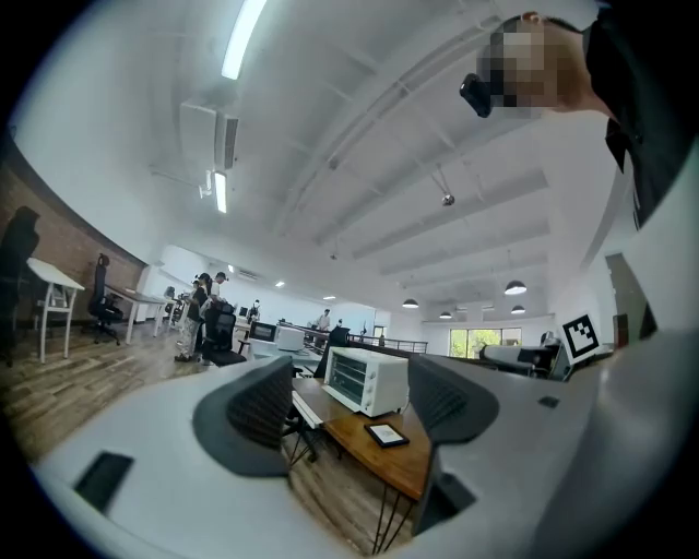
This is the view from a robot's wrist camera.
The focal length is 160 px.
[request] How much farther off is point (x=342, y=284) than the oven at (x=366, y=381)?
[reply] 15.2 ft
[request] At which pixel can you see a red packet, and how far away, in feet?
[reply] I can't tell, because I don't see any red packet.
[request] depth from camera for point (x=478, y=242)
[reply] 11.7 ft
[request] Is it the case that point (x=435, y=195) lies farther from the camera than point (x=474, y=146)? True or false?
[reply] true
